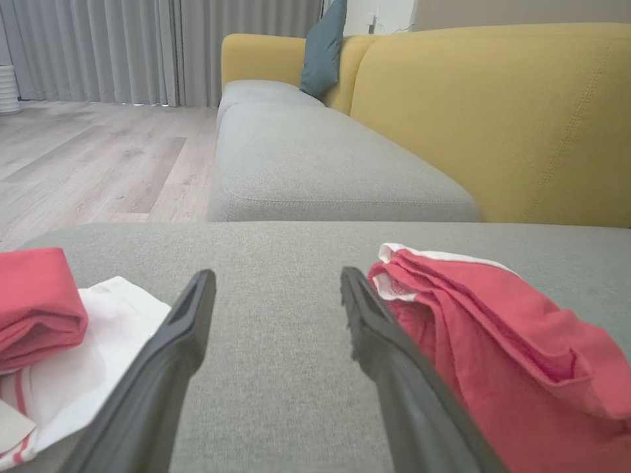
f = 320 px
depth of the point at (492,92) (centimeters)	75.5
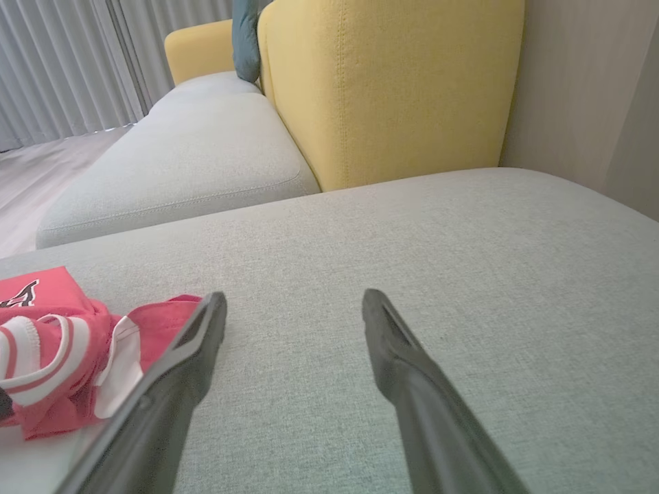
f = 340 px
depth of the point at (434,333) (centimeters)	23.5
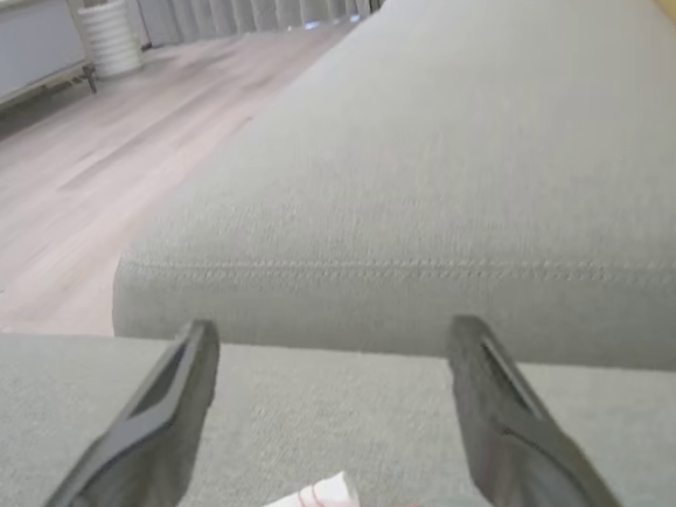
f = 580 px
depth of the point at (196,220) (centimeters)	49.3
